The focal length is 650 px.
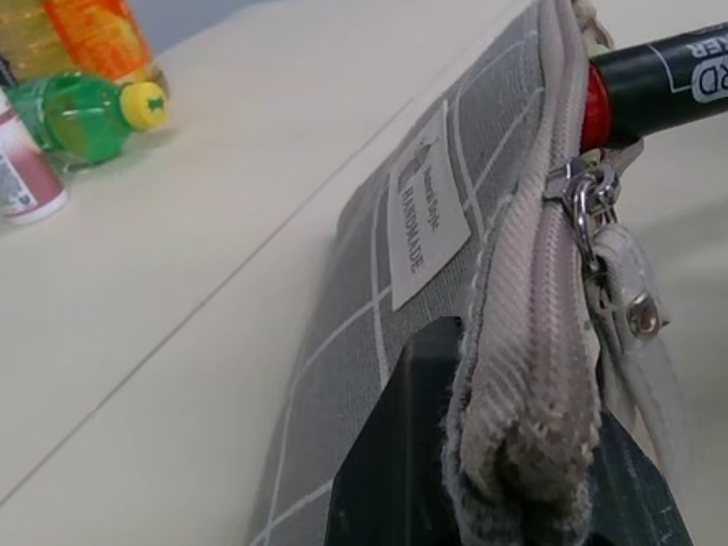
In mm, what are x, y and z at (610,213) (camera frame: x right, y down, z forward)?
(35, -8, 89)

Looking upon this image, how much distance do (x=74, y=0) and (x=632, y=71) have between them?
444 millimetres

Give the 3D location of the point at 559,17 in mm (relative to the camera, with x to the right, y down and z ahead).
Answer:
(45, -59, 146)

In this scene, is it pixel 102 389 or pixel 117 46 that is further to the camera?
pixel 117 46

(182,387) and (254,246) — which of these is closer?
(182,387)

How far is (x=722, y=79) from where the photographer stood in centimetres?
13.2

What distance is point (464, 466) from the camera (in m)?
0.060

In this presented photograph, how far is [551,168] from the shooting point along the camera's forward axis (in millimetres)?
93

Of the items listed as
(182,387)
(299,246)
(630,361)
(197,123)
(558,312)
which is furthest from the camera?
(197,123)

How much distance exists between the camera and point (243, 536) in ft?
0.539

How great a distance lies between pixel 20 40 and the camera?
468 millimetres

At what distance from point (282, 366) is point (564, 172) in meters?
0.146

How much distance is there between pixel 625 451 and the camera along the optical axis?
65mm

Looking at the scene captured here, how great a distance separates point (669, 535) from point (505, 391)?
21 mm

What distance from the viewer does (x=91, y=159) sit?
0.445 metres

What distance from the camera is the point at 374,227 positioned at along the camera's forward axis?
0.572ft

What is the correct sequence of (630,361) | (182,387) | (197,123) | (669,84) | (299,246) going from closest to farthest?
(630,361), (669,84), (182,387), (299,246), (197,123)

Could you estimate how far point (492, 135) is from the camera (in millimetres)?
137

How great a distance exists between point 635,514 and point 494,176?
81 mm

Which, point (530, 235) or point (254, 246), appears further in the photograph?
point (254, 246)

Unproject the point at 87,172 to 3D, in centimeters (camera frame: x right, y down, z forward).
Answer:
(-18.5, -6.7, 44.9)
